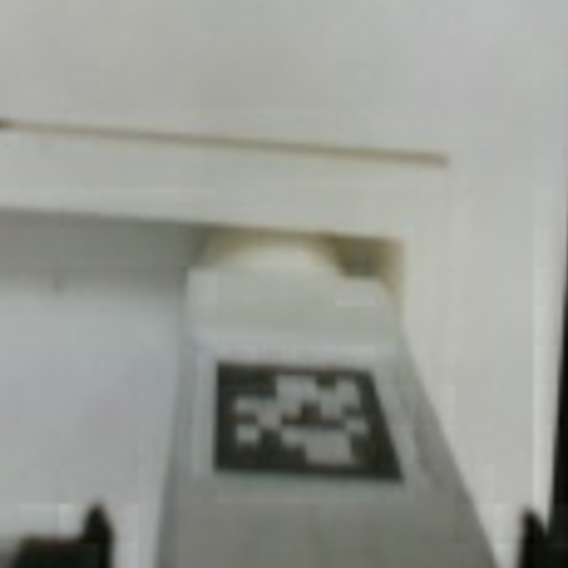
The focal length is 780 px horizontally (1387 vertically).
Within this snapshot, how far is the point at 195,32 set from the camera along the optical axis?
116 millimetres

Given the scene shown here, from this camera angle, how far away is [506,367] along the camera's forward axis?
128mm

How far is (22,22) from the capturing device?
11.3 cm

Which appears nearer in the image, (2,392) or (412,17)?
(412,17)

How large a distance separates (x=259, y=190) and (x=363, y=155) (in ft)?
0.054

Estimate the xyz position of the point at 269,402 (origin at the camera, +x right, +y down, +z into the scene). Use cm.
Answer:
(-0.2, 0.7, 8.4)

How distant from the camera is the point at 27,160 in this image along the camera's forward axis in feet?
0.382

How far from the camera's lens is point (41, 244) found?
0.144m

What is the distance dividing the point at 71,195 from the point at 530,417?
7.6 centimetres

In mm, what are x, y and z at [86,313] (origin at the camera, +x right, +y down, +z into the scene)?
(-37, 3, 147)

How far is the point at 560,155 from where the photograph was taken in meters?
0.124

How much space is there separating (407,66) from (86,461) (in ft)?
0.247

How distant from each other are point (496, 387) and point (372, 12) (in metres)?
0.040

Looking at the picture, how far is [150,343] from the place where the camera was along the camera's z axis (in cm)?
14.9

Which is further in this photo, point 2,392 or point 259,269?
point 2,392

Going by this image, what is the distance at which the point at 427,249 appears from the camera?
125mm

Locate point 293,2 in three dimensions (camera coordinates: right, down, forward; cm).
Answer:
(0.2, -2.4, 11.6)

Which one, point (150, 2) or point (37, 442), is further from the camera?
point (37, 442)

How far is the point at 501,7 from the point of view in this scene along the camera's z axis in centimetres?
12.0
